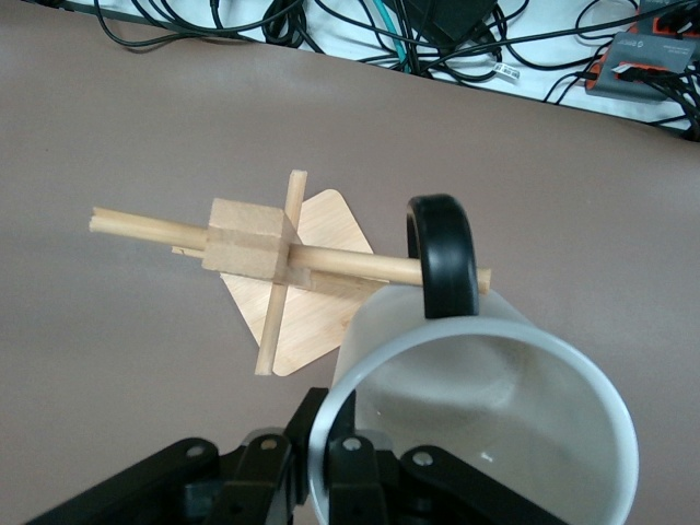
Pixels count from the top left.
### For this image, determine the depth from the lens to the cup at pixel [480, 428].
7.2 inches

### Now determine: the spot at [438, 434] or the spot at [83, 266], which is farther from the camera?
the spot at [83, 266]

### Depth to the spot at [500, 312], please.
4.9 inches

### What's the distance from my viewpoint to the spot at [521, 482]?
6.3 inches

